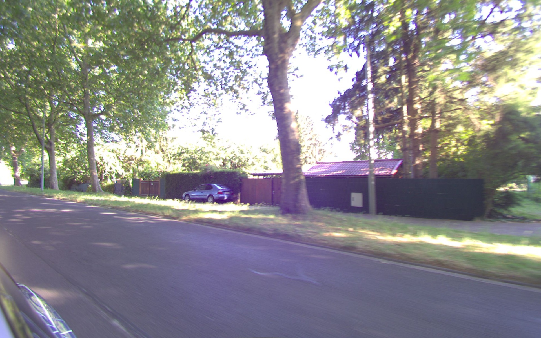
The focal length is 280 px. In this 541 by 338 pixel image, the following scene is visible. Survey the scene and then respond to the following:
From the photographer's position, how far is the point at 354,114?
16106mm

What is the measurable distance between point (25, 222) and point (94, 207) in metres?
4.38

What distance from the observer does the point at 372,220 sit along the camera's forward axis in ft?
34.2

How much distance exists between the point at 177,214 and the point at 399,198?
9.59 m

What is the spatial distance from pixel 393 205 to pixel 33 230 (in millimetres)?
13294

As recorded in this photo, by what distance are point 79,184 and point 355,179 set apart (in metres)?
40.5

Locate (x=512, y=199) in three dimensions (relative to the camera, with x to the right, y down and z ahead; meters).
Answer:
(9.18, 1.13, 10.50)

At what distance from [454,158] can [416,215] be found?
169 inches

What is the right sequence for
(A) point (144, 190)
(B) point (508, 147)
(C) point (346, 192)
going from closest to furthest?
1. (B) point (508, 147)
2. (C) point (346, 192)
3. (A) point (144, 190)

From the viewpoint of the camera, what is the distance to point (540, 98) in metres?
8.51

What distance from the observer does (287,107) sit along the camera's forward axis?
864 centimetres

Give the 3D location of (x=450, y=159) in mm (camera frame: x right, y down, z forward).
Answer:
(9778, -463, 14937)

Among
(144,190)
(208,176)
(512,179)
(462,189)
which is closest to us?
(512,179)

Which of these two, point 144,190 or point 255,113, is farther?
point 144,190

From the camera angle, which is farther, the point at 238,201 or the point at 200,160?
the point at 200,160

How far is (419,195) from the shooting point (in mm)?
12240

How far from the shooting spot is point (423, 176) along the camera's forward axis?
1391 cm

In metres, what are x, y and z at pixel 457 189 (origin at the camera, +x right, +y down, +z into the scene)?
(7.72, 0.85, 11.36)

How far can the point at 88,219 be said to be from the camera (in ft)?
31.0

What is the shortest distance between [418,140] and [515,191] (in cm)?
438

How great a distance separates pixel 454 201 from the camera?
1140cm

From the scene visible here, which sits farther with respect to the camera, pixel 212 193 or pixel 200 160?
pixel 200 160

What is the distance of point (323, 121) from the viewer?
44.8 feet
